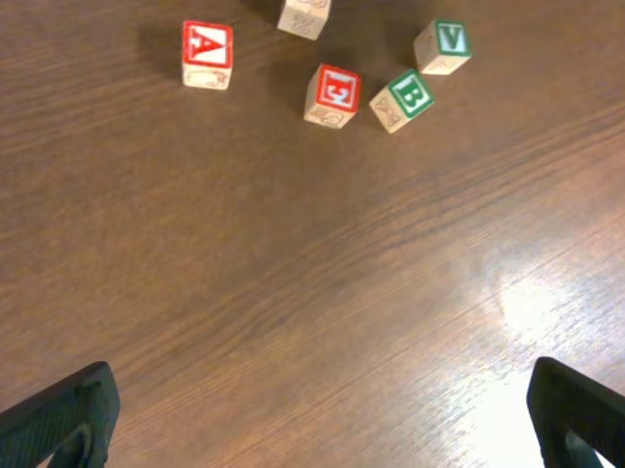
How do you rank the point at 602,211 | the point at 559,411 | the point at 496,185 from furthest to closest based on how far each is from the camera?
the point at 602,211
the point at 496,185
the point at 559,411

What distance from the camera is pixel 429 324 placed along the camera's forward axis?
0.323m

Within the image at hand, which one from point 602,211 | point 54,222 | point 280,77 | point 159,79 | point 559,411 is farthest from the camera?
point 602,211

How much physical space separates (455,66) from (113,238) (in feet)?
0.939

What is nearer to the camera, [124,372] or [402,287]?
[124,372]

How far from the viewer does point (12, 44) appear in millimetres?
265

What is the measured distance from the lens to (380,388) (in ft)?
1.005

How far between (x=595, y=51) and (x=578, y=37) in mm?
24

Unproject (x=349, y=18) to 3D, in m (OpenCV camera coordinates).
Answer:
(0.030, -0.171, 0.333)

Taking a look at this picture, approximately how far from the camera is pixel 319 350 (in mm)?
297

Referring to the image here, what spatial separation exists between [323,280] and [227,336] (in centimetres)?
7.6

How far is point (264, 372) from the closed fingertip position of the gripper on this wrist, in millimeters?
202

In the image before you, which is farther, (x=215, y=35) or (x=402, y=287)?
(x=402, y=287)

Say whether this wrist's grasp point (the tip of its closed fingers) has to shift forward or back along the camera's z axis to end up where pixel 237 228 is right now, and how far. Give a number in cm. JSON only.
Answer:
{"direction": "forward", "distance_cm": 19.6}

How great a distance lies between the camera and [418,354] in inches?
12.50

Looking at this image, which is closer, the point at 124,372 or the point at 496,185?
the point at 124,372

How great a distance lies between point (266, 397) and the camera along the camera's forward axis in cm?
28.3

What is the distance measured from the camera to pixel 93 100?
275 mm

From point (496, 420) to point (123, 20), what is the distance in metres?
0.403

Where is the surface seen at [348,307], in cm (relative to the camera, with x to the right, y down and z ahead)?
(2.6, 5.3, 30.6)

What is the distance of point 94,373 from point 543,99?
419mm

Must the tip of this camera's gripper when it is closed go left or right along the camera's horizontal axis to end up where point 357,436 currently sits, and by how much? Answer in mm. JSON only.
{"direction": "right", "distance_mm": 30}

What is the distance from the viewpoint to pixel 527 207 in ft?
1.187

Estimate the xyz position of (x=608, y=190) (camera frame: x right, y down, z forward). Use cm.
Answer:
(28.3, -4.2, 39.1)

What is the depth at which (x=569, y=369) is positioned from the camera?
8.2cm

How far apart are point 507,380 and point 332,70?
0.908 ft

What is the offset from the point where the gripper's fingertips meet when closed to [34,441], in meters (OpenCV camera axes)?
(-0.048, 0.001, -0.024)
